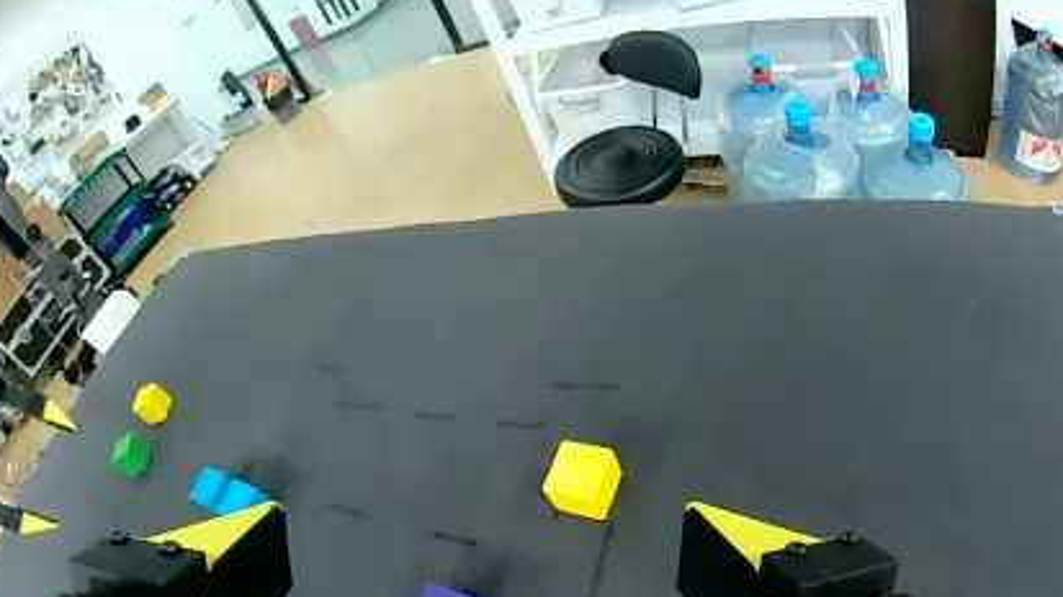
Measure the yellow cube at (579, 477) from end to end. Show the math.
Physical size ≈ 3.6 cm
Endpoints: (552, 467), (615, 490)
Apparent size = √((615 - 552)² + (490 - 467)²) = 67 px
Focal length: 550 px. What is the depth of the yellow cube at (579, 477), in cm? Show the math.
Depth = focal length · physical size / apparent size = 550 · 3.6 / 67 = 29.6 cm
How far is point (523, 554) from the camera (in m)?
0.284
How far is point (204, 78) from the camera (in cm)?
417.6
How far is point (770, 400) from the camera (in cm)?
28.5
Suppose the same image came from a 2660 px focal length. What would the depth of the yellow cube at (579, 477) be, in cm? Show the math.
Depth = focal length · physical size / apparent size = 2660 · 3.6 / 67 = 142.9 cm
